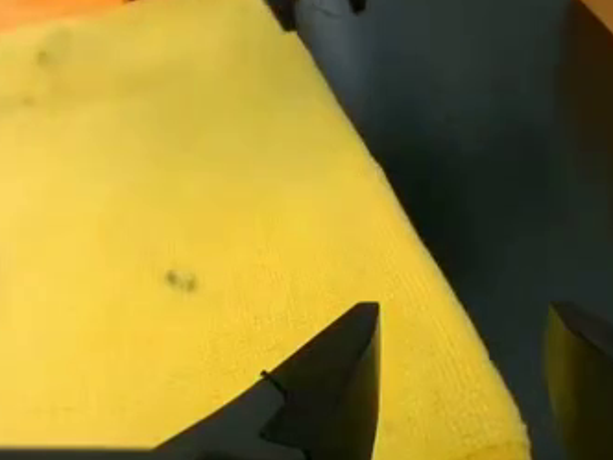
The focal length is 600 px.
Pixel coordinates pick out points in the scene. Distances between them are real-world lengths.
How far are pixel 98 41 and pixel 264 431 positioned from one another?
0.923 feet

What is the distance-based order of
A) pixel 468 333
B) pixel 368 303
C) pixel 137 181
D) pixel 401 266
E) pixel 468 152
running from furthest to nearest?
pixel 137 181, pixel 468 152, pixel 401 266, pixel 468 333, pixel 368 303

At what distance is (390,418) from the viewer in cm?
13.7

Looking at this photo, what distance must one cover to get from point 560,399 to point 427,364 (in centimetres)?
5.3

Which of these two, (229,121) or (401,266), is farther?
(229,121)

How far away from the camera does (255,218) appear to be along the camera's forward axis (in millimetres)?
203

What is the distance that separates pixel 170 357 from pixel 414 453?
7.7 centimetres

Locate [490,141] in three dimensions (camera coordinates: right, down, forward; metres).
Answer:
(0.064, -0.031, 0.201)

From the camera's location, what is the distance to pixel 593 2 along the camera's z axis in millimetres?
230

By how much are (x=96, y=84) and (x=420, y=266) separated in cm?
18.7

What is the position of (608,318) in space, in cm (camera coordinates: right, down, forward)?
(7.7, 2.3, 14.3)

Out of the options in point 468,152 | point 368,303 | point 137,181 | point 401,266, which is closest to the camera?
point 368,303

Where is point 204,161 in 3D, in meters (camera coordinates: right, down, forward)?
(-0.037, -0.025, 0.230)

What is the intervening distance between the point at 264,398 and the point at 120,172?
185 millimetres

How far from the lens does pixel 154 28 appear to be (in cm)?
30.0

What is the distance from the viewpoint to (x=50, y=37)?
1.027 feet

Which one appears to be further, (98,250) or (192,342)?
(98,250)

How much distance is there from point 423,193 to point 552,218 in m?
0.043

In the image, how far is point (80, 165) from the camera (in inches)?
9.80

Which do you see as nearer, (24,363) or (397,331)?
(397,331)

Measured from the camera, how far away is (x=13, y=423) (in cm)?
17.3

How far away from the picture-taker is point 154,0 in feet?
1.038

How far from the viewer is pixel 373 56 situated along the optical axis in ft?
0.849
